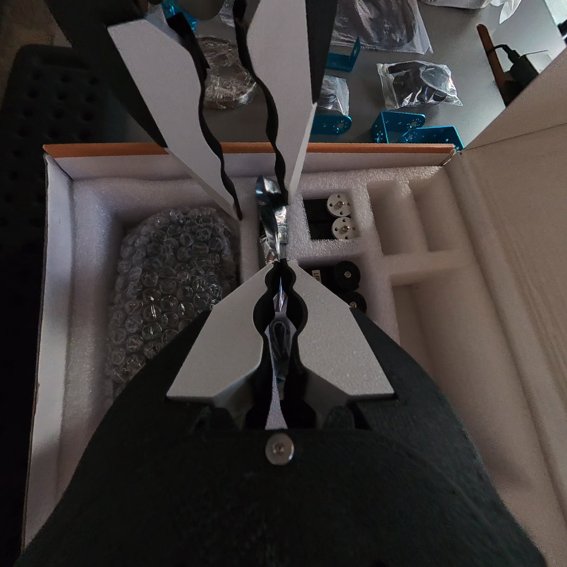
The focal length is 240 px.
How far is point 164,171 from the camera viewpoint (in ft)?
0.541

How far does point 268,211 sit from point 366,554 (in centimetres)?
15.9

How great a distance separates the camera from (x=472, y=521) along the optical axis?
4.1 cm

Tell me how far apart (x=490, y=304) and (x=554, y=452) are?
96 mm

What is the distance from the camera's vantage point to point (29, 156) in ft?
0.666

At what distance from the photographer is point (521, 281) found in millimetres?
170

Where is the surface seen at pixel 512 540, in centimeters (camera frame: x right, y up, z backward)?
(4.0, -4.5, -4.2)

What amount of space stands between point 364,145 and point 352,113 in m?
0.161

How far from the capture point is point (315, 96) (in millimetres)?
112

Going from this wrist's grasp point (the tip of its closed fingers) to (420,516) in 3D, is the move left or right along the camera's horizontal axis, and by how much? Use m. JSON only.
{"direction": "right", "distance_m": 0.025}

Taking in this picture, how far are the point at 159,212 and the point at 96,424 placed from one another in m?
0.131

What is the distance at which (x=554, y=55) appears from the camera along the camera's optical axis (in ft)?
1.305

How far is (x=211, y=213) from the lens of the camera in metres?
0.165

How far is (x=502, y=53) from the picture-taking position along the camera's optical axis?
1.244 feet

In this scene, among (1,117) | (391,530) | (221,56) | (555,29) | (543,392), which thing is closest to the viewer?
(391,530)

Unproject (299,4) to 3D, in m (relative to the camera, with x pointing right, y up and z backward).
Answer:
(0.006, 0.102, -0.087)

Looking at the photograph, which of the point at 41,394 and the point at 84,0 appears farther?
the point at 41,394

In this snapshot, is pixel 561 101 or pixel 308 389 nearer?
pixel 308 389

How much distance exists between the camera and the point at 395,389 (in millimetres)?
66

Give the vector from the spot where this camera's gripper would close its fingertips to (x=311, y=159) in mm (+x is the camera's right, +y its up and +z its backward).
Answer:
(23, 81, -28)

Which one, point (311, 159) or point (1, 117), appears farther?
point (1, 117)

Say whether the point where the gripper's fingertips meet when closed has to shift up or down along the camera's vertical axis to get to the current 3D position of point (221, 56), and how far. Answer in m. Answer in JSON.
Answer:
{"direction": "up", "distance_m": 0.251}

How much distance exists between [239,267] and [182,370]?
10.1cm

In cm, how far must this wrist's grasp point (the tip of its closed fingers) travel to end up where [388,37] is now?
41.8

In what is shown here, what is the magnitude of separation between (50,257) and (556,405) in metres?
0.317

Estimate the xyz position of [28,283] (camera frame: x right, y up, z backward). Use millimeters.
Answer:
(-192, 0, -180)

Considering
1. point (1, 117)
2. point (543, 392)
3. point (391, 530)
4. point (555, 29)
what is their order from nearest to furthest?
1. point (391, 530)
2. point (543, 392)
3. point (1, 117)
4. point (555, 29)
